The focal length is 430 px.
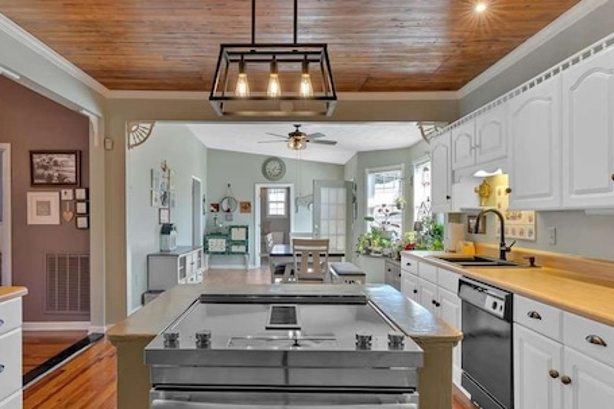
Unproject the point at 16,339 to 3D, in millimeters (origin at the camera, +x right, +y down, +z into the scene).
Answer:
(-1382, 642, 1937)

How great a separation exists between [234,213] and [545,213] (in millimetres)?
8135

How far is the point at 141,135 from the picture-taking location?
15.8 feet

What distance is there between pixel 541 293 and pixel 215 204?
9079 mm

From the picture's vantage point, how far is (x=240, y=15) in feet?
9.36

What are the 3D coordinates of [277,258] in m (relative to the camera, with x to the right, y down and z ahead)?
(-0.43, 0.76, 5.99)

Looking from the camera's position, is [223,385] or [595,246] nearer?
[223,385]

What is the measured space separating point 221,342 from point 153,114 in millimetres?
3830

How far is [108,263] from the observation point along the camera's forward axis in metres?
4.49

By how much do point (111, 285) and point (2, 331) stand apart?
9.21 ft

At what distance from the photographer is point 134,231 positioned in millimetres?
4968

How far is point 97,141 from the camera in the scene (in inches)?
176

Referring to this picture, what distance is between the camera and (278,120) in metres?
4.35

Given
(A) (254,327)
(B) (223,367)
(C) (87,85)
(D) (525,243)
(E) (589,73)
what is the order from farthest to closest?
(C) (87,85), (D) (525,243), (E) (589,73), (A) (254,327), (B) (223,367)

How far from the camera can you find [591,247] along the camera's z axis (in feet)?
8.96

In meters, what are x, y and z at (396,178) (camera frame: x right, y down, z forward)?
(1.53, -0.43, 7.72)

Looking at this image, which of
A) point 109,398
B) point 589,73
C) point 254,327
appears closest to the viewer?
point 254,327

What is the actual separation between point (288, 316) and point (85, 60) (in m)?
3.15

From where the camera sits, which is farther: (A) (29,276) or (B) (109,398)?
(A) (29,276)

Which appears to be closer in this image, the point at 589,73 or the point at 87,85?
the point at 589,73

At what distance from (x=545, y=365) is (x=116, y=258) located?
13.1 ft

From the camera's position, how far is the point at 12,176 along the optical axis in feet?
14.8

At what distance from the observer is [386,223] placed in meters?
7.71
